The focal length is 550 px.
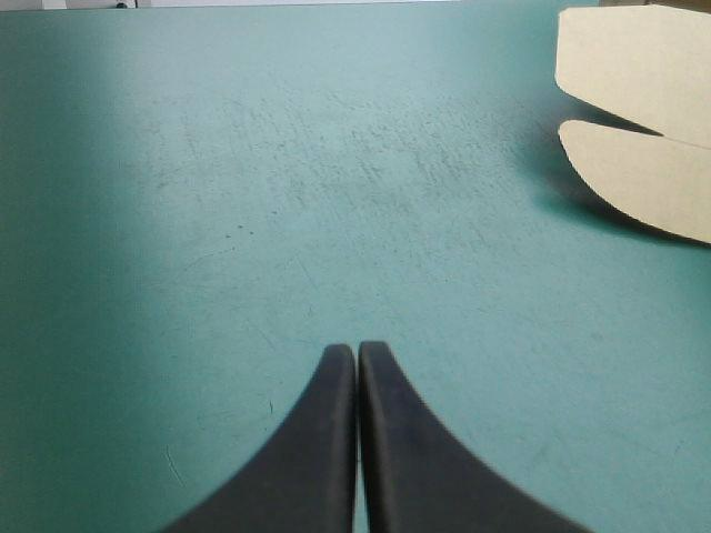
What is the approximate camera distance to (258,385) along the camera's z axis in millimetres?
305

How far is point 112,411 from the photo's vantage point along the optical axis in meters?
0.287

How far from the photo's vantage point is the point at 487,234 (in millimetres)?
422

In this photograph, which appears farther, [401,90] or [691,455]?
[401,90]

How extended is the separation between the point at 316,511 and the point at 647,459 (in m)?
0.295

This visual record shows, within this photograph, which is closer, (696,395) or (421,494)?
(421,494)

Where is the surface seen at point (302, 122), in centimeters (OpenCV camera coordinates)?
(-4.6, -11.1, 52.3)

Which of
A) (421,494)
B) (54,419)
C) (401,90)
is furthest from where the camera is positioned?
(401,90)

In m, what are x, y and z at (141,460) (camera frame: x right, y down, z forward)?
(-0.102, 0.108, 0.269)

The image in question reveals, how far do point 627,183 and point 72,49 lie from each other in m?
0.558

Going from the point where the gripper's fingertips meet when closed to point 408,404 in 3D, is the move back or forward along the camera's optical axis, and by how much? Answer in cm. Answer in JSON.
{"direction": "back", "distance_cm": 3.1}

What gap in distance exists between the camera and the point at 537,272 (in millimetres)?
395

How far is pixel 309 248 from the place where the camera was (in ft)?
1.288

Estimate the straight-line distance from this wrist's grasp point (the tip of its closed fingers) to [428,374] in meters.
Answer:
0.211

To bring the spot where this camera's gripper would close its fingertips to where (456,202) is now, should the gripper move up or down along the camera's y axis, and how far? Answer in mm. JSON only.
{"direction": "up", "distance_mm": 61}

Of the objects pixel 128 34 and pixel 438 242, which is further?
pixel 128 34

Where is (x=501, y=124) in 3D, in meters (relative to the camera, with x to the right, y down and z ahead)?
(0.151, -0.115, 0.554)

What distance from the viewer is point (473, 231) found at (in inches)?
16.70

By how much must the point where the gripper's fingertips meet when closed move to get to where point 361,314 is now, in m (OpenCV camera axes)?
(0.005, 0.017, 0.231)

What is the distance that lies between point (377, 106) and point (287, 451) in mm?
515

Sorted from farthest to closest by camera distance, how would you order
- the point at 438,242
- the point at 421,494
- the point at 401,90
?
the point at 401,90 > the point at 438,242 > the point at 421,494

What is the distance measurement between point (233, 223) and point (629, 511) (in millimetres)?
298

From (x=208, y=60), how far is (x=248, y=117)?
0.128m

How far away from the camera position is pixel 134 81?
0.552 meters

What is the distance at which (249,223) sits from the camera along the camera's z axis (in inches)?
16.04

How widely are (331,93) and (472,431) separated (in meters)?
0.385

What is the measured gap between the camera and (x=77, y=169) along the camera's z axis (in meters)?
0.437
